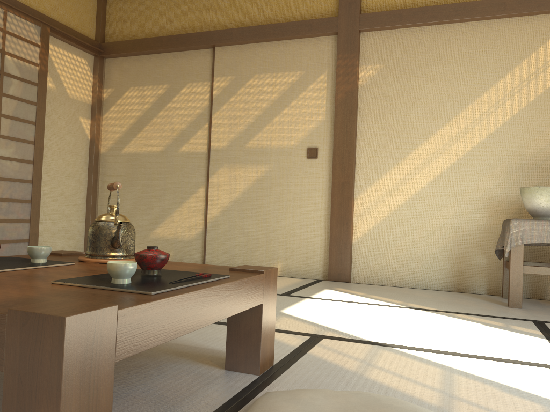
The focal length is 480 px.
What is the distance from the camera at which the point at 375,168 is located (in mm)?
4161

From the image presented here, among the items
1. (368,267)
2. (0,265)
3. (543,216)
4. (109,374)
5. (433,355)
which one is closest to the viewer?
(109,374)

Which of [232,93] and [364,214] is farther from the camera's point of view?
[232,93]

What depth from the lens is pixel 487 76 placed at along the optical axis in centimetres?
387

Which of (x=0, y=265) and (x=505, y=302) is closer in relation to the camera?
(x=0, y=265)

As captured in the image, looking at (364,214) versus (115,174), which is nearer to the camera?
(364,214)

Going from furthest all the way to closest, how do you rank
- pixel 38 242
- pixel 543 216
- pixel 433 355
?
pixel 38 242 → pixel 543 216 → pixel 433 355

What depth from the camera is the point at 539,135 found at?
372 cm

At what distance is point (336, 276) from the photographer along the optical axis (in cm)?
417

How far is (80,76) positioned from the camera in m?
5.03

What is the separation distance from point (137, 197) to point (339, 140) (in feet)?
7.41

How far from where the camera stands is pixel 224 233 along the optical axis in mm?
4658

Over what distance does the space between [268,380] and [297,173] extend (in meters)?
3.01

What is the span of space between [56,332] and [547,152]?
3.87 m

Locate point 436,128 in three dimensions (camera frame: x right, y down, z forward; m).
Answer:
(1.36, -0.65, 3.99)

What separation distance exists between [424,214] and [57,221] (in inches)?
139

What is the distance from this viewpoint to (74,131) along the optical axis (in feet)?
16.4

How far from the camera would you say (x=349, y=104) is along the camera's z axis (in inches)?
165

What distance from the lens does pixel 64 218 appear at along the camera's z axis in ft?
16.1

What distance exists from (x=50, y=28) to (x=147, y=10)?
103 centimetres

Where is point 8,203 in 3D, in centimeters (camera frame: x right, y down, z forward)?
(-233, -3, 416)

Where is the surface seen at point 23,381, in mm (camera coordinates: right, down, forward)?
(-425, 298, 806)

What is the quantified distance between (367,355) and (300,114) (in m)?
2.93
